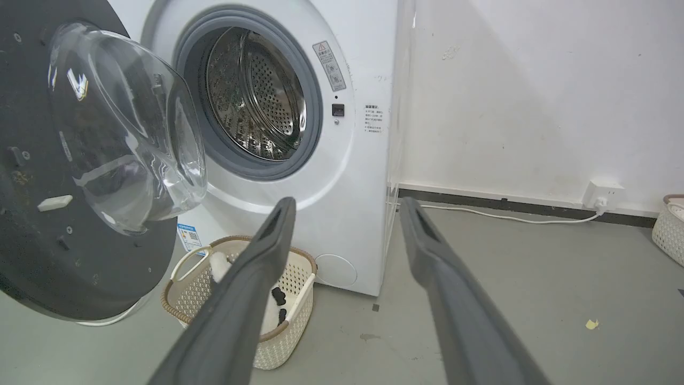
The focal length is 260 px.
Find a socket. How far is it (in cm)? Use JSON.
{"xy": [601, 189], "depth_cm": 83.0}
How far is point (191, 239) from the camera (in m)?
0.768
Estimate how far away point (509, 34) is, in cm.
74.3
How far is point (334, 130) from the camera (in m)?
0.490
